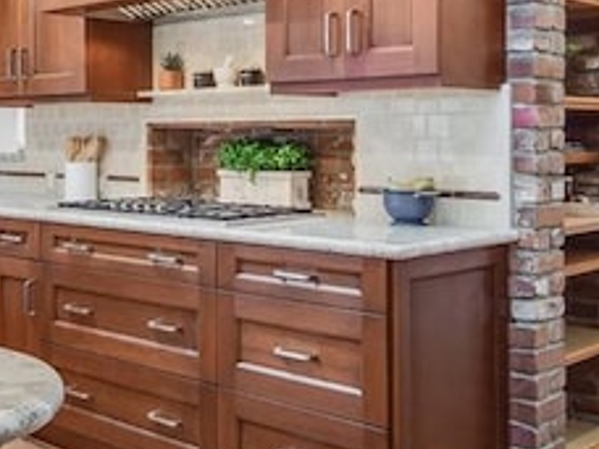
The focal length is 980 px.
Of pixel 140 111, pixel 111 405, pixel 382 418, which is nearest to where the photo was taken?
pixel 382 418

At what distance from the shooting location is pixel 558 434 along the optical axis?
324cm

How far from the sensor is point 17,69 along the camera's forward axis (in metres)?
4.16

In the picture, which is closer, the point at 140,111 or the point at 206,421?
the point at 206,421

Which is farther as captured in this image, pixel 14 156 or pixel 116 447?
pixel 14 156

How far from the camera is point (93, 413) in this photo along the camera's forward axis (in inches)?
137

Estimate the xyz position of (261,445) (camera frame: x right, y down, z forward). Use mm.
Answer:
(-121, 651, 2990)

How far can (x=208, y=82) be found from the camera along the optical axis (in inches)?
153

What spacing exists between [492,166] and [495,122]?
137 millimetres

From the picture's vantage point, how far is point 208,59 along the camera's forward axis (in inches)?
157

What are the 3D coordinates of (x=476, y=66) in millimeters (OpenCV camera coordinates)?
(507, -466, 3008)

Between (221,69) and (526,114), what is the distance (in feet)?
4.17

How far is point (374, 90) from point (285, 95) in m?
0.58

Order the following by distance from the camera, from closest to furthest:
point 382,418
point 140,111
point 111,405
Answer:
point 382,418 → point 111,405 → point 140,111

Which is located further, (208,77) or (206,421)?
(208,77)

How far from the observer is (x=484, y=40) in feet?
9.95

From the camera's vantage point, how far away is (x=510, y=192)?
10.3 feet

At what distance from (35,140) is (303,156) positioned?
5.17ft

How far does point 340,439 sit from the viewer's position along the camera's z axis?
9.17 ft

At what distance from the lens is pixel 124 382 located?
3342 mm

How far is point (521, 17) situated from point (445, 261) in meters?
0.80

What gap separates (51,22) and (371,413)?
2232 mm

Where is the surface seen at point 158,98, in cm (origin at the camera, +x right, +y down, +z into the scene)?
(-59, -53, 406)
